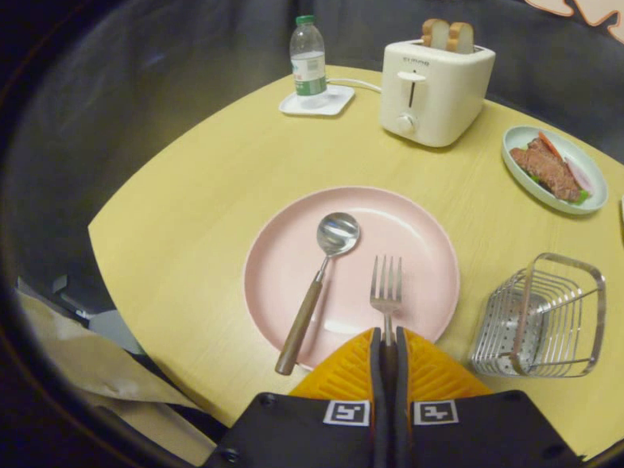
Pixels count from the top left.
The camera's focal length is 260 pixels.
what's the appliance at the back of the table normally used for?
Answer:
it's normally used for toasting slices of bread.
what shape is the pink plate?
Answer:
round
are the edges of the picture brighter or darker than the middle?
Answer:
darker, especially on the left
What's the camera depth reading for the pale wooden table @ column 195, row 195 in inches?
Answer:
15.2 inches
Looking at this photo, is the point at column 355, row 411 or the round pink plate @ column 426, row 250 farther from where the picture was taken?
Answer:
The round pink plate @ column 426, row 250
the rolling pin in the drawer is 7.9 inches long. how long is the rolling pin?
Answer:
the rolling pin is 7.9 inches long.
